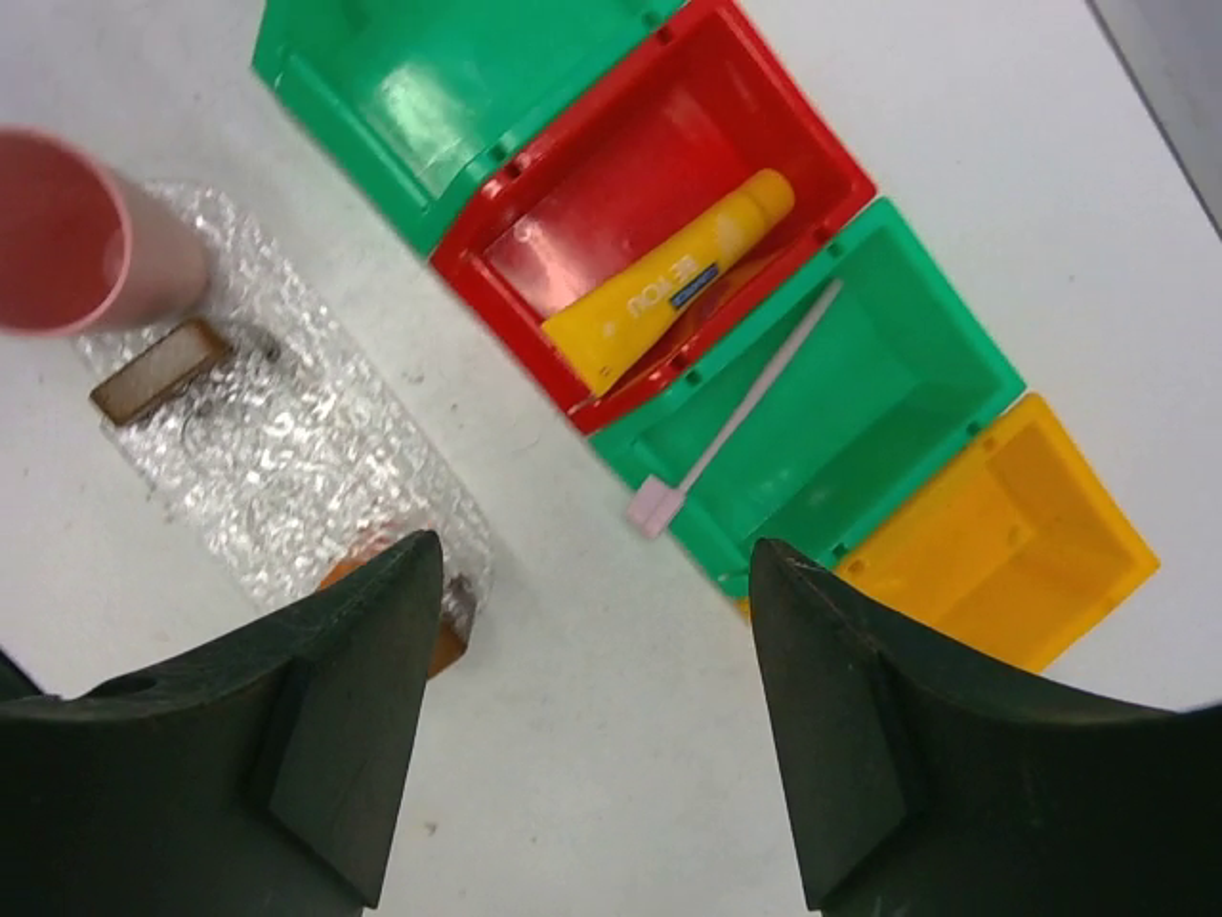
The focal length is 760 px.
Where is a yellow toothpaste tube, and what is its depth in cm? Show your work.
Pixel: (608, 329)
Opposite edges: (570, 361), (770, 170)
Size in pixels = sqrt((770 - 570)^2 + (361 - 170)^2) = 277 px
True size ≈ 14.6 cm
Distance = focal length * true size / size in pixels = 760 * 14.6 / 277 = 40.1 cm
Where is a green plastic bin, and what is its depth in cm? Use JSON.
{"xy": [898, 377], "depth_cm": 43.5}
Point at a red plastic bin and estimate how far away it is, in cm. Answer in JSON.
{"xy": [701, 109], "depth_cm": 40.4}
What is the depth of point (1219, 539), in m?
0.475
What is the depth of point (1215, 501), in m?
0.471
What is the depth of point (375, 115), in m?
0.387
